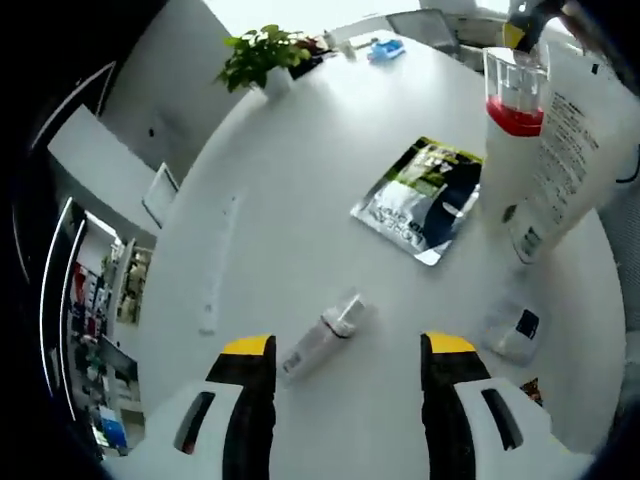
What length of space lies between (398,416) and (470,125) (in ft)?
1.24

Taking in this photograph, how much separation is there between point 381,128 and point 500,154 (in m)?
0.24

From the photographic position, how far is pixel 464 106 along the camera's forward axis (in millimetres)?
259

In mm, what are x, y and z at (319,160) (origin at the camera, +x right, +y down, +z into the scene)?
(-37, -142, 331)

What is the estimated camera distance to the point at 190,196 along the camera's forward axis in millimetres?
592

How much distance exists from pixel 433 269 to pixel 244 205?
346 mm

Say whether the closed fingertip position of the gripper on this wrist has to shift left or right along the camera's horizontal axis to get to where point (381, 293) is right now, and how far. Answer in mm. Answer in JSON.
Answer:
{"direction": "right", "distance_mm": 41}

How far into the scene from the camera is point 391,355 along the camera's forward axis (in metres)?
0.17

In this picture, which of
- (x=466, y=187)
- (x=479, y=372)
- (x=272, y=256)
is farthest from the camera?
(x=272, y=256)

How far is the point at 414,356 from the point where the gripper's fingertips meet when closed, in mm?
89

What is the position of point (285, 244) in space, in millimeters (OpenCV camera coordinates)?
(-76, -2, 279)

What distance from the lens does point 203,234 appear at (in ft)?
1.35

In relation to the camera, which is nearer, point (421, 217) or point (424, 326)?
point (424, 326)

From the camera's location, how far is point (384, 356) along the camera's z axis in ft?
0.56

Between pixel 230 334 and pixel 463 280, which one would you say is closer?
pixel 463 280

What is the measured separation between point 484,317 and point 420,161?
19.5 centimetres

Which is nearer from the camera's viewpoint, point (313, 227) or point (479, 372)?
point (479, 372)

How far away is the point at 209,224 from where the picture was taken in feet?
1.36

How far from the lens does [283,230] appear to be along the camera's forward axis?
11.54 inches

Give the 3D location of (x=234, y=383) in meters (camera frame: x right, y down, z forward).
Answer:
(-0.043, 0.055, 0.064)

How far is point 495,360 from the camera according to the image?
0.415ft

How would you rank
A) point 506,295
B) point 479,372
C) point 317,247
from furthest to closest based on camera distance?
point 317,247 → point 506,295 → point 479,372

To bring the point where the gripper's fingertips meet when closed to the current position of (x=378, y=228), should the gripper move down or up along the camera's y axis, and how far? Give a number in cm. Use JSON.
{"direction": "up", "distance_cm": 7.0}

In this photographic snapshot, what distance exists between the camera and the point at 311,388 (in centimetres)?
18.3

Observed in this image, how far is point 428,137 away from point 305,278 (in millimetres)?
257

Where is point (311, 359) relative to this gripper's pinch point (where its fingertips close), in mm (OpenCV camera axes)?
(-25, 53, 49)

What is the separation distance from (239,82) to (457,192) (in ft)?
2.74
